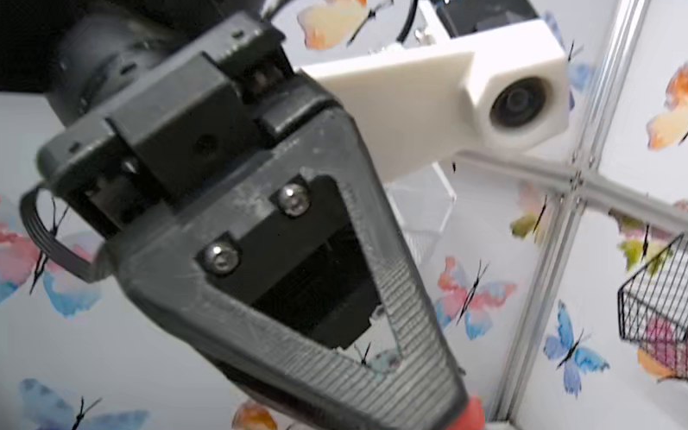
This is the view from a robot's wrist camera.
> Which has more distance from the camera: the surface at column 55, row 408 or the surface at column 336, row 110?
the surface at column 55, row 408
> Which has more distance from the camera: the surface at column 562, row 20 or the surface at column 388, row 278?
the surface at column 562, row 20
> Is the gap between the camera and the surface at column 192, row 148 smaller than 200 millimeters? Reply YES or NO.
YES
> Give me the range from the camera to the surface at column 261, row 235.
approx. 130 millimeters
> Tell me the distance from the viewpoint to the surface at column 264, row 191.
approx. 132 millimeters
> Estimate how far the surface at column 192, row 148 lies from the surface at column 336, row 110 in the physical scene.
approx. 32 millimeters
